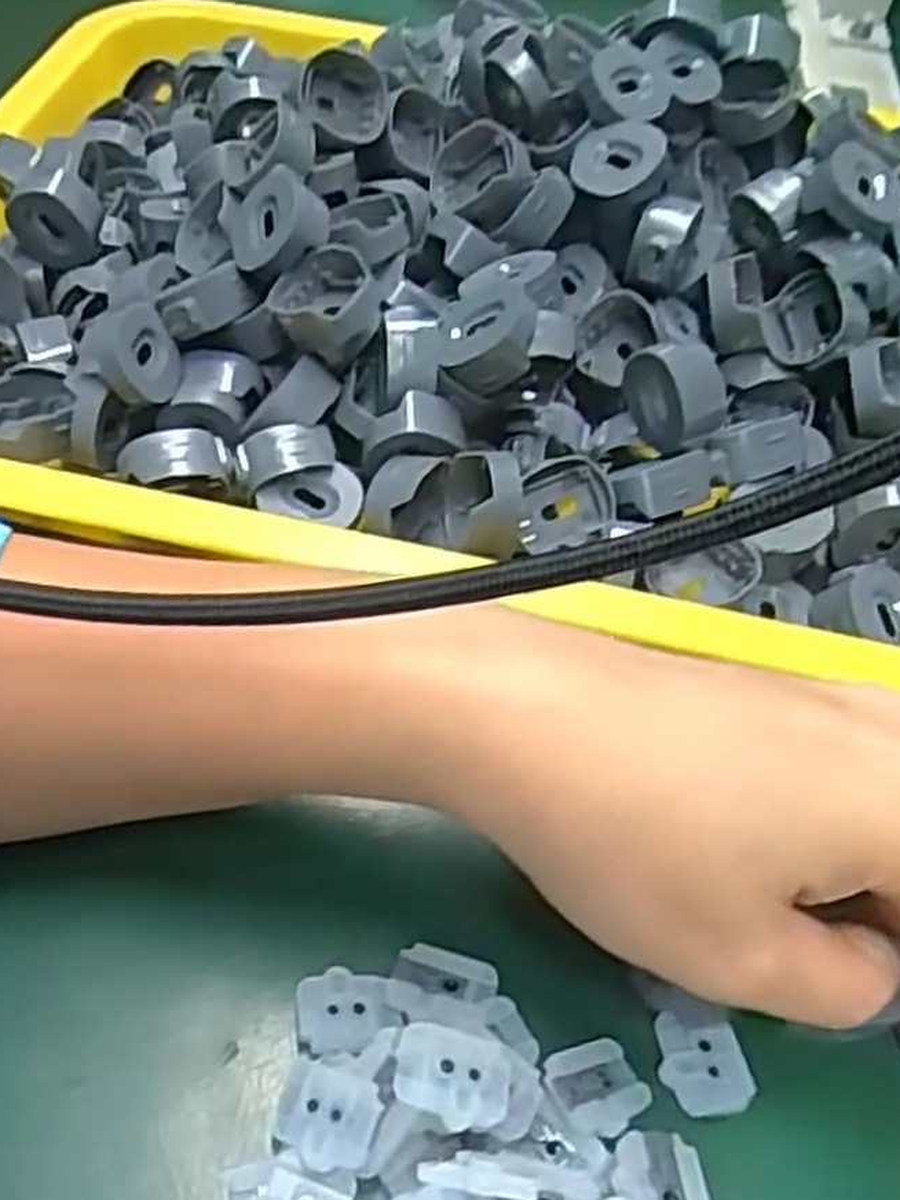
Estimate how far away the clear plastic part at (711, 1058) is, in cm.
21.9
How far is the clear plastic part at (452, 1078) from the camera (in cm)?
20.1
